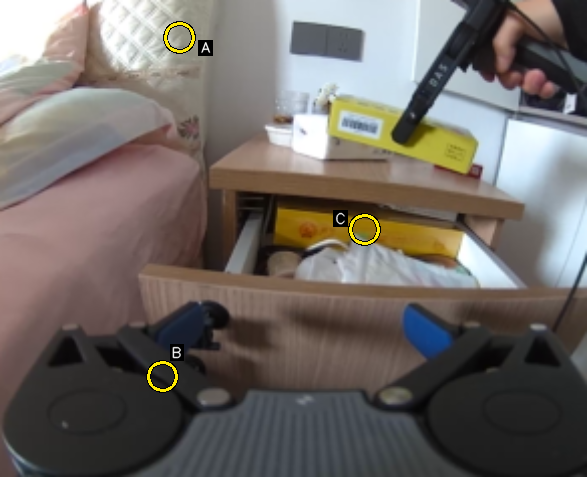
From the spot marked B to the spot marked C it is thirty-five centimetres.
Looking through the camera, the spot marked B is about six centimetres away.
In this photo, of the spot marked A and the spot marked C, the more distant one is the spot marked A.
